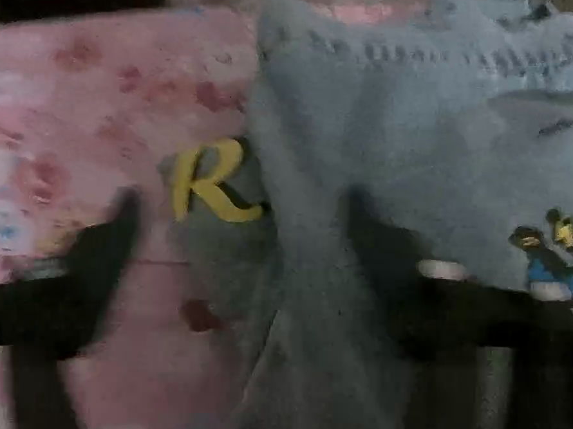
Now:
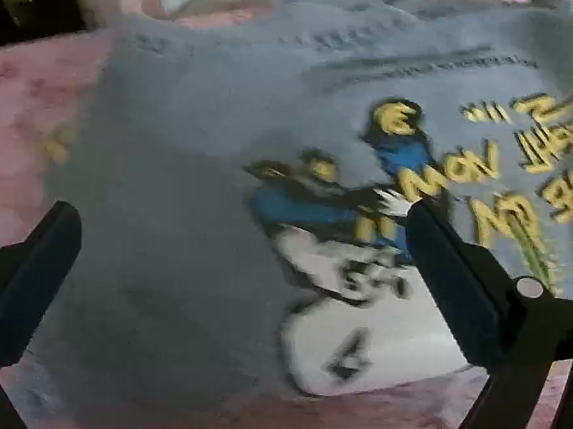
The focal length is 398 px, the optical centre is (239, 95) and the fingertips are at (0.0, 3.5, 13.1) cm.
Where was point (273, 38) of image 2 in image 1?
[459, 54]
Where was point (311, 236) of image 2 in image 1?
out of view
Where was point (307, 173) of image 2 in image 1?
[555, 238]
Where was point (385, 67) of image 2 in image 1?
out of view
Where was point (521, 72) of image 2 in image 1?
out of view
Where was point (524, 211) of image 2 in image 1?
out of view
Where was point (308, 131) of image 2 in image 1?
[545, 187]
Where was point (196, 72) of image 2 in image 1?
[391, 92]
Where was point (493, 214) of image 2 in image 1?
out of view
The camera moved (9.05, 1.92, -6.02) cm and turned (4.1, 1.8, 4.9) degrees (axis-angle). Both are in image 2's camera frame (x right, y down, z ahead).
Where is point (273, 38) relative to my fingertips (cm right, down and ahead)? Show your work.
Same point in image 1: (459, 54)
Lens distortion: too large to triangulate
Depth by eye: about 27.8 cm
Right of the camera = (x - centre x) * depth / focal length = (273 - 239) * 27.8 / 398 = 2.4 cm
Down from the camera = (y - centre y) * depth / focal length = (38 - 95) * 27.8 / 398 = -4.0 cm
From the fingertips = (right, down, depth) - fingertips = (2.4, -4.0, 27.8) - (0.0, 3.5, 13.1) = (2.4, -7.5, 14.7) cm
Between the fingers? no
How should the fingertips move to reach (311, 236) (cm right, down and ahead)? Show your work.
Same point in image 1: out of view, so can't triangulate
Depth by eye: about 14.4 cm
Right of the camera: about 2.8 cm
Down from the camera: about 5.4 cm
From the fingertips = (right, down, depth) - fingertips = (2.8, 5.4, 14.4) - (0.0, 3.5, 13.1) = (2.8, 1.9, 1.3) cm
Between the fingers? no
